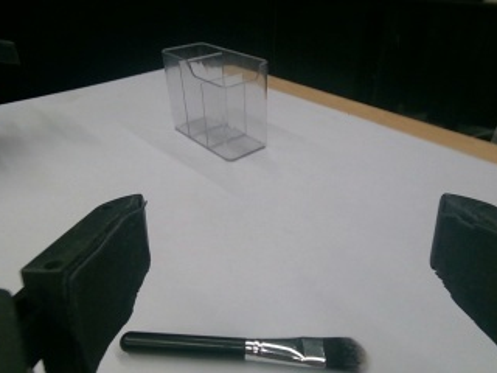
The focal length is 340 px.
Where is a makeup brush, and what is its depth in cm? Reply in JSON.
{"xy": [336, 353], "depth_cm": 19.2}
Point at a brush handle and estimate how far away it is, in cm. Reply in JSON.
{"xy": [224, 347], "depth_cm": 19.4}
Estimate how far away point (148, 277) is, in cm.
24.7
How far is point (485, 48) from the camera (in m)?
1.731
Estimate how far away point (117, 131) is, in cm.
45.1
